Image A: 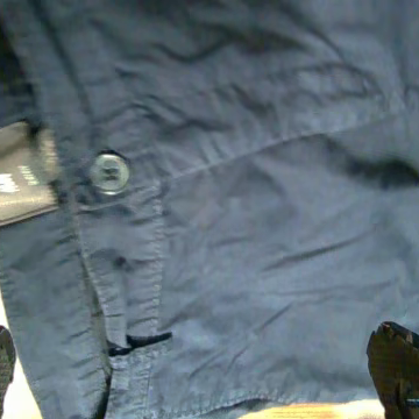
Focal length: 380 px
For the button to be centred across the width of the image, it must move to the right.
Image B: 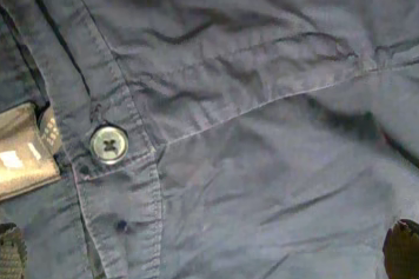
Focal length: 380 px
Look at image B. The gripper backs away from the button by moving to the right.
